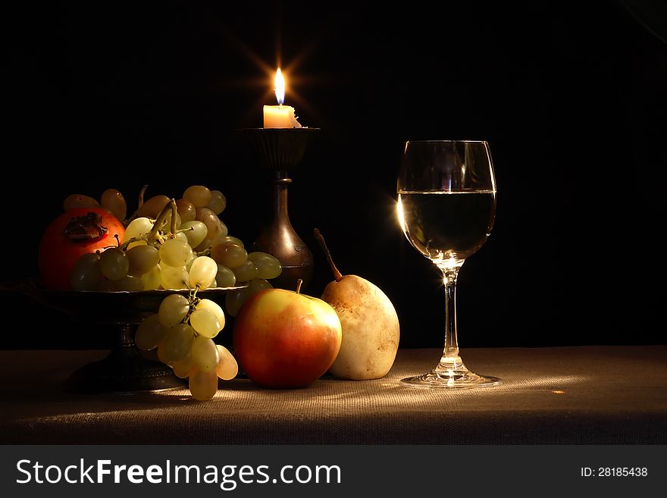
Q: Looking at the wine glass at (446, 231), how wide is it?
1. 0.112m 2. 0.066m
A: 2
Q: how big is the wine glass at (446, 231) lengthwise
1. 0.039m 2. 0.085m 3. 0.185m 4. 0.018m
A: 3
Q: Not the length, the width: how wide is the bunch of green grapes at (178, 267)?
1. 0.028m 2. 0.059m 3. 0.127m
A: 3
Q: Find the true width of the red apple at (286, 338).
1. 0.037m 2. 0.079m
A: 2
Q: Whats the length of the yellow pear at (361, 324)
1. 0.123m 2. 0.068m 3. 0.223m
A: 1
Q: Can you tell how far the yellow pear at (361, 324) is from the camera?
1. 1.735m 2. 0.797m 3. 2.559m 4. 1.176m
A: 4
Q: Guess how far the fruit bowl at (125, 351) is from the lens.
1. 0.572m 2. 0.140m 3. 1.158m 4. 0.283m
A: 3
